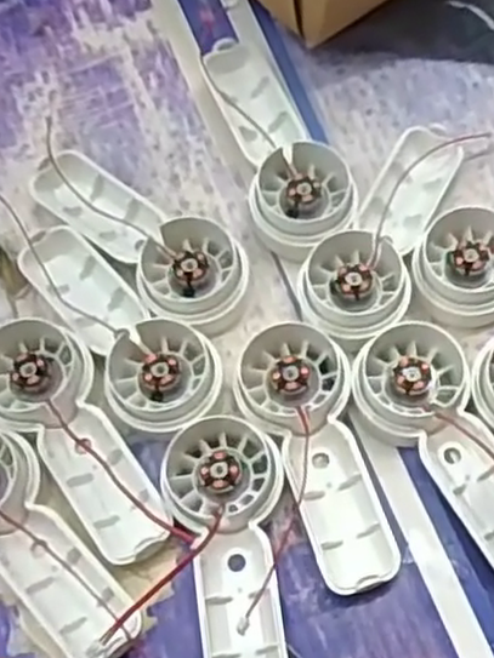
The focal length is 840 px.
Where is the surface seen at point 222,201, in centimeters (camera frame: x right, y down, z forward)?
(-1.0, -5.8, 40.1)

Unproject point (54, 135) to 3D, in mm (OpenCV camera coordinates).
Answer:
(-91, -91, 422)

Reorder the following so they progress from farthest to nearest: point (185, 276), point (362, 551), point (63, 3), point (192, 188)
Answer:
1. point (63, 3)
2. point (192, 188)
3. point (185, 276)
4. point (362, 551)

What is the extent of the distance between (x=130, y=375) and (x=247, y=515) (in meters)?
0.08

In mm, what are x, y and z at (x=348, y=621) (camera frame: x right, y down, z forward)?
(39, 114, 315)

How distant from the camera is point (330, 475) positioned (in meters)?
0.34

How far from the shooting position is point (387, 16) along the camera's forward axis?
0.42m

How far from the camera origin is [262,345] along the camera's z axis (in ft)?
1.16

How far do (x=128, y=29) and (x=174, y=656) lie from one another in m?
0.30

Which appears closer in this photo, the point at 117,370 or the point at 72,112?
the point at 117,370

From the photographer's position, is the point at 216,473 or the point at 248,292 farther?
the point at 248,292

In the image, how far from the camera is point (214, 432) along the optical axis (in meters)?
0.35

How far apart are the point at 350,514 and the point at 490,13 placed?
24.7cm

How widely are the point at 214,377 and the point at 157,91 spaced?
0.513 feet

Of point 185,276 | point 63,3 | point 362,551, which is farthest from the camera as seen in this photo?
point 63,3

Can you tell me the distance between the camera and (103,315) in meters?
0.38

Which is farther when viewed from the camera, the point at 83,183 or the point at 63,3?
the point at 63,3

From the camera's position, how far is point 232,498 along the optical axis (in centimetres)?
32.6

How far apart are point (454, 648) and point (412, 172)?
0.21 m

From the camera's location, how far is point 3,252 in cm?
39.9

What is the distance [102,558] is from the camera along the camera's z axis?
0.32 meters

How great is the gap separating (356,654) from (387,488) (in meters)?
0.07

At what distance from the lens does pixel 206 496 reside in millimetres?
329
